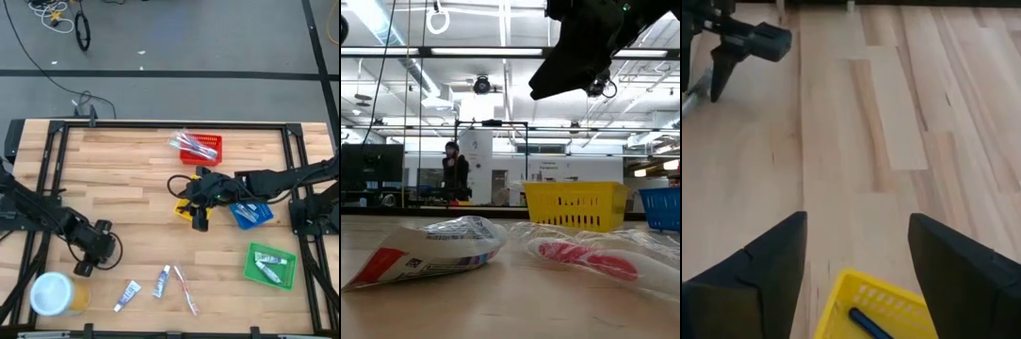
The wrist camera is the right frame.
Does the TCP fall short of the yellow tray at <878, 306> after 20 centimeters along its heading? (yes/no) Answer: no
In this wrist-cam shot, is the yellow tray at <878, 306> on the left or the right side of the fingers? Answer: right
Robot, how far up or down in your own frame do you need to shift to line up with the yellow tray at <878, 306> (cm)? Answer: down: 12.3 centimeters
